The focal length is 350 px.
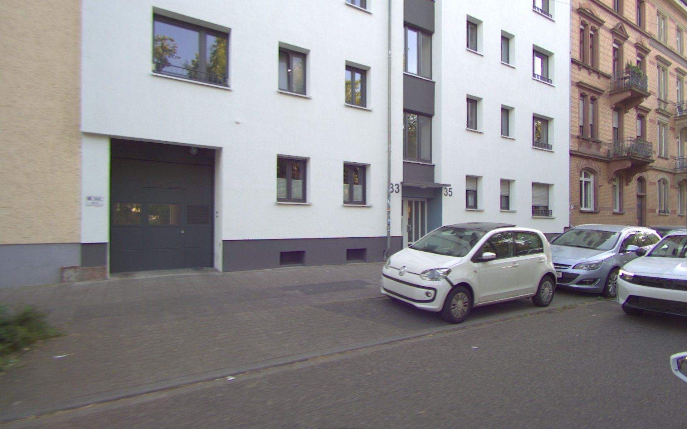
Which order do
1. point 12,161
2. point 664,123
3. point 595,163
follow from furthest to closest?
point 664,123 > point 595,163 > point 12,161

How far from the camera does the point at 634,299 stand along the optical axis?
5647 millimetres

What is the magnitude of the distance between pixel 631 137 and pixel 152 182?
76.1ft

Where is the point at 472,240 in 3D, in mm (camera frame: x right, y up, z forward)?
(2134, -380, 5937)

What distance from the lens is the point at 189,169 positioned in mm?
9388

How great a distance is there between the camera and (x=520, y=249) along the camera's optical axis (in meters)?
6.61

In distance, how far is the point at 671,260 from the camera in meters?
5.47

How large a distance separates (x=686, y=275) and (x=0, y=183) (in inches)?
463

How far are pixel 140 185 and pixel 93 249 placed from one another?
1.94 metres

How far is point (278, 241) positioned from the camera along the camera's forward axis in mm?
9590

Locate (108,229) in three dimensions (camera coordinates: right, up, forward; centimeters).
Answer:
(-569, -29, 844)

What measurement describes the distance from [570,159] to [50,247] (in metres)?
20.6

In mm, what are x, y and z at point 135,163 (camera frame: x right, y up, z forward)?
(-5254, 1281, 8775)

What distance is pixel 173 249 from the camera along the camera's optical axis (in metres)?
9.24

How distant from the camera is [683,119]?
24.1 meters

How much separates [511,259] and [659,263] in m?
2.09

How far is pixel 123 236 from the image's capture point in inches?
340

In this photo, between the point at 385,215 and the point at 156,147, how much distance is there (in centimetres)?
667

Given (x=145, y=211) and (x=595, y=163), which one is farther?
(x=595, y=163)

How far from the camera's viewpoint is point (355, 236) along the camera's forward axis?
10.9 meters

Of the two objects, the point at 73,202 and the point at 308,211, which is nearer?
the point at 73,202

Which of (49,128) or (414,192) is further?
(414,192)

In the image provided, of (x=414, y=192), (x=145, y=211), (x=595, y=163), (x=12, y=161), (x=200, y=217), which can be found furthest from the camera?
(x=595, y=163)
